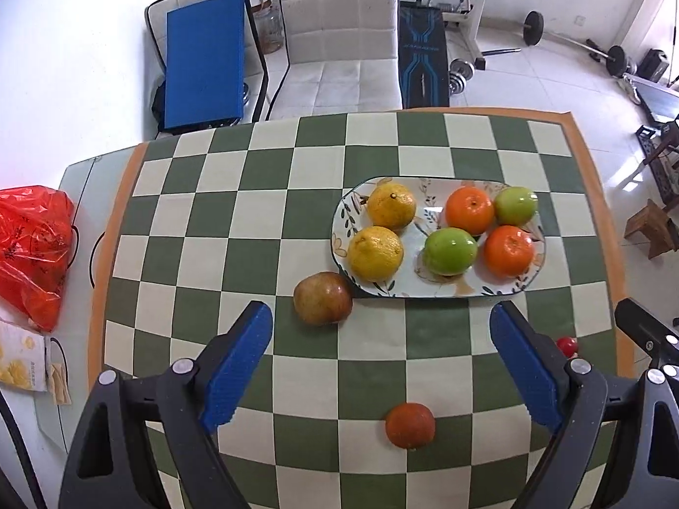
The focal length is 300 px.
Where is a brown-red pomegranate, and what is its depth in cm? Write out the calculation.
Position in the image: (323, 297)
Opposite edges: (293, 304), (352, 293)
Size in the image = sqrt((352 - 293)^2 + (304 - 293)^2) = 60 px
Real size: about 6.3 cm
Distance = focal length * real size / size in the image = 300 * 6.3 / 60 = 31.5 cm
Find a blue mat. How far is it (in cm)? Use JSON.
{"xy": [204, 58], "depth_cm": 73.0}
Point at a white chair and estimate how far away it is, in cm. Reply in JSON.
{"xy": [340, 49], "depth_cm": 93.3}
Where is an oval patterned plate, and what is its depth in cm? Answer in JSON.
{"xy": [472, 282], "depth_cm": 34.5}
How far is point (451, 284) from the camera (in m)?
0.343
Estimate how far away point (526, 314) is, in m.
0.339
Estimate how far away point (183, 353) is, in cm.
30.8
